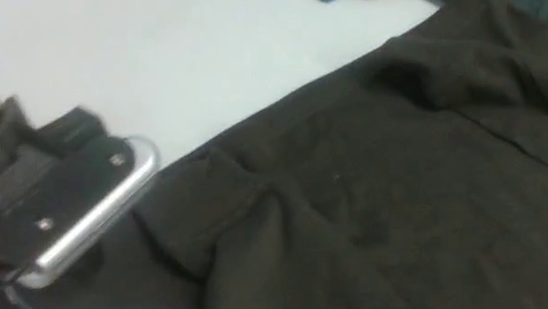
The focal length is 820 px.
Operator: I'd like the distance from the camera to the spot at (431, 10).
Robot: The camera depth at the spot at (431, 10) is 29.2 in.
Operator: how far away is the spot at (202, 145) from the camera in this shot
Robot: Relative to the camera, the spot at (202, 145) sits at a depth of 24.5 in.
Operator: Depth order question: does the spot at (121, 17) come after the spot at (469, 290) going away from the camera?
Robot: Yes.
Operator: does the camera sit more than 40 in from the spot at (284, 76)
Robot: No.
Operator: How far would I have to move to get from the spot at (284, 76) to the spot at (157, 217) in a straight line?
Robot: The straight-line distance between the spot at (284, 76) and the spot at (157, 217) is 7.0 in.
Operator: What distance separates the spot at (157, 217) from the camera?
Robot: The camera sees the spot at (157, 217) at a depth of 22.3 in.
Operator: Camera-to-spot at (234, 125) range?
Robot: The distance from the camera to the spot at (234, 125) is 25.1 in.
